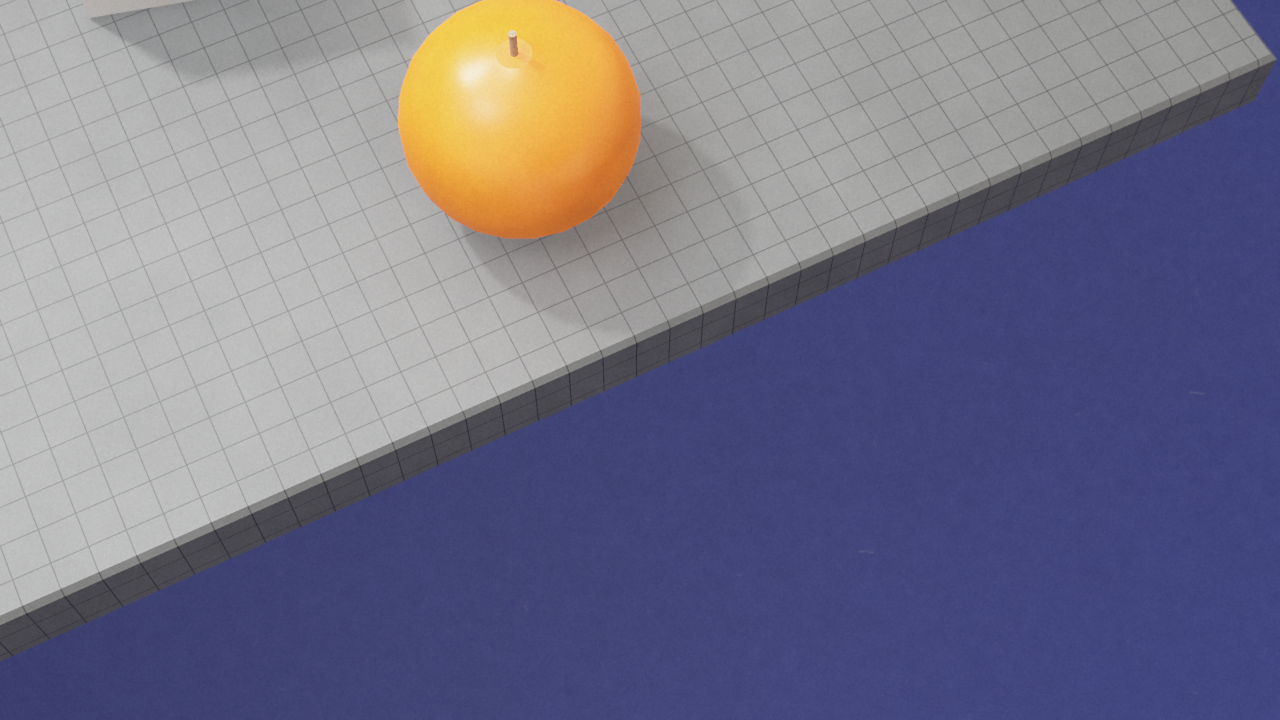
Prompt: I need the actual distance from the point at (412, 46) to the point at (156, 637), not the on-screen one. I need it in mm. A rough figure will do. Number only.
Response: 812

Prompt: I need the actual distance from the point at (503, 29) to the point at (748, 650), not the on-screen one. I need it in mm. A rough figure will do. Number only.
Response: 849

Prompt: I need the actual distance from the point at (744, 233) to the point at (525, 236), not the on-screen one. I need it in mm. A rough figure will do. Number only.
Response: 77

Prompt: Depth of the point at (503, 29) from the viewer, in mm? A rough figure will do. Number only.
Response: 579

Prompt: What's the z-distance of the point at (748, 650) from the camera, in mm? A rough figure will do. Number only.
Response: 1360

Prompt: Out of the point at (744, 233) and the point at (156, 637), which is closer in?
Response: point at (744, 233)

